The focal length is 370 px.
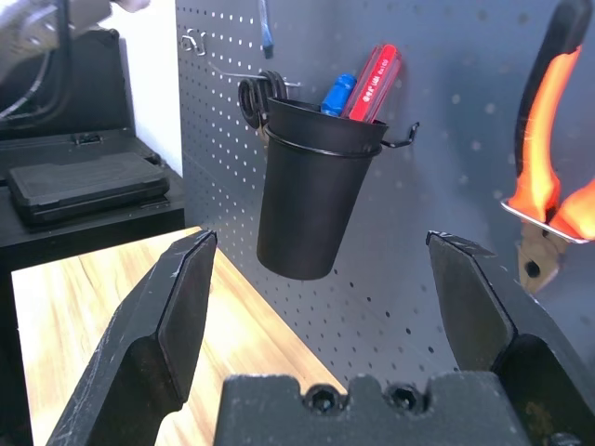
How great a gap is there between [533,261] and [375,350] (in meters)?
0.187

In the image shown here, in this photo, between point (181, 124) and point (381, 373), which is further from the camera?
point (181, 124)

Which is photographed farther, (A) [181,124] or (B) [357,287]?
(A) [181,124]

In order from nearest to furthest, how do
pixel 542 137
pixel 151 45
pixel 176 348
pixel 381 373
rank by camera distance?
pixel 176 348 < pixel 542 137 < pixel 381 373 < pixel 151 45

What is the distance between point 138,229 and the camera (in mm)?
897

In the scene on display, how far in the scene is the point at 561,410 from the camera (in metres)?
0.068

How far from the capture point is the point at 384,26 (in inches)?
10.74

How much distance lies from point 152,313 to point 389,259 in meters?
0.261

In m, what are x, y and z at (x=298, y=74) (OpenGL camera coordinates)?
(0.006, 0.144, -0.361)

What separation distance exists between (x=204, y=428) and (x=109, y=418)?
1.126 feet

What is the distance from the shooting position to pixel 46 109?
4.002ft

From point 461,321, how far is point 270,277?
406 millimetres

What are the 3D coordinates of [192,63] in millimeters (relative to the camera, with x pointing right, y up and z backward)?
(-153, 239, -556)

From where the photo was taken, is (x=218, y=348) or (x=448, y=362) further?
(x=218, y=348)

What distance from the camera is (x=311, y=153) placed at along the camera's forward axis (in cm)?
22.1

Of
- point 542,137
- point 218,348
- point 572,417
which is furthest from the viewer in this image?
point 218,348

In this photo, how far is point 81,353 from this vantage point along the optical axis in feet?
1.361

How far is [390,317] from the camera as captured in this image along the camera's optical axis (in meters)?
0.329

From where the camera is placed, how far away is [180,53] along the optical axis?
58.2cm

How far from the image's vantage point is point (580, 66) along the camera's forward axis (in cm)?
18.6

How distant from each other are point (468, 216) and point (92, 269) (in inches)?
20.31

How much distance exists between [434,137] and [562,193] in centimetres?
8.7

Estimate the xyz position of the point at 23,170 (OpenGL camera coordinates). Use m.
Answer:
(-0.674, 0.125, -0.906)
